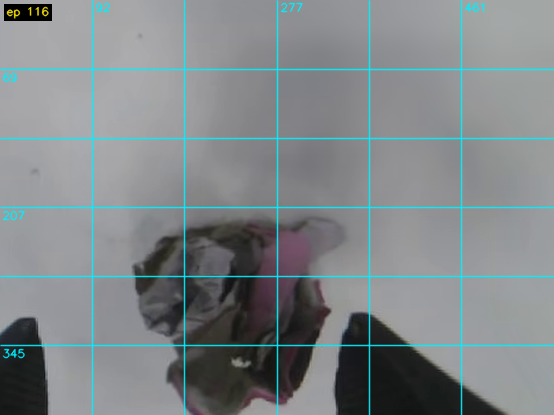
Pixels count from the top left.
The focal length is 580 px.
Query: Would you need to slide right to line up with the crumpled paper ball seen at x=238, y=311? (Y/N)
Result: Y.
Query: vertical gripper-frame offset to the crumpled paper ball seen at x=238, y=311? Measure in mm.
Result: Up: 7 millimetres.
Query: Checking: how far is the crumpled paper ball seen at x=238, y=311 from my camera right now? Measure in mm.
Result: 117 millimetres.
